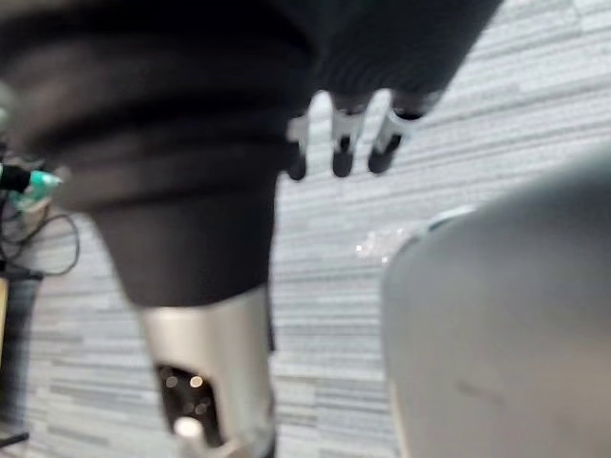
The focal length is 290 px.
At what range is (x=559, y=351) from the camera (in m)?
0.13

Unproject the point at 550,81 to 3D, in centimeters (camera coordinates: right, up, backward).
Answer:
(44.8, 28.0, -49.6)

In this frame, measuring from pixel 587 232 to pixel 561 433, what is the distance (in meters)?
0.10

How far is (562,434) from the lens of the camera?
0.14 m

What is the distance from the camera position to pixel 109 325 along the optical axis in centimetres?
83.0

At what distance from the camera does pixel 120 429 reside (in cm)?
73.5

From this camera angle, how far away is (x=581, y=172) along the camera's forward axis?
0.15 metres

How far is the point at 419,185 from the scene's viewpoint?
0.55 m

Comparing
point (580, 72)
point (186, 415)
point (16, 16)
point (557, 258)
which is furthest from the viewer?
point (580, 72)

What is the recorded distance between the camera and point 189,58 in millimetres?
41

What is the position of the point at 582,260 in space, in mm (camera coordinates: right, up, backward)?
(132, -10, -130)

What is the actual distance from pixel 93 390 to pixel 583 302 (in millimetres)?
1064

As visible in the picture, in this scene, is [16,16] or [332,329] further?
[332,329]

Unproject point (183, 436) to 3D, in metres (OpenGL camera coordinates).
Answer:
(-0.026, -0.045, -0.064)

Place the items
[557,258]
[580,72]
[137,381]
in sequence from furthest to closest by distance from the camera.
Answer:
[137,381] → [580,72] → [557,258]

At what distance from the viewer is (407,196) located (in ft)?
1.83

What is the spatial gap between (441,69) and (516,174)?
1.695 ft

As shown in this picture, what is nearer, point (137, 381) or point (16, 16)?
point (16, 16)

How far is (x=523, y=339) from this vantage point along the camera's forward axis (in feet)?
0.48

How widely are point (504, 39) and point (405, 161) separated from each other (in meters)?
0.29

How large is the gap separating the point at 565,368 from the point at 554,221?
0.233 ft

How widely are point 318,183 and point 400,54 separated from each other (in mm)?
559
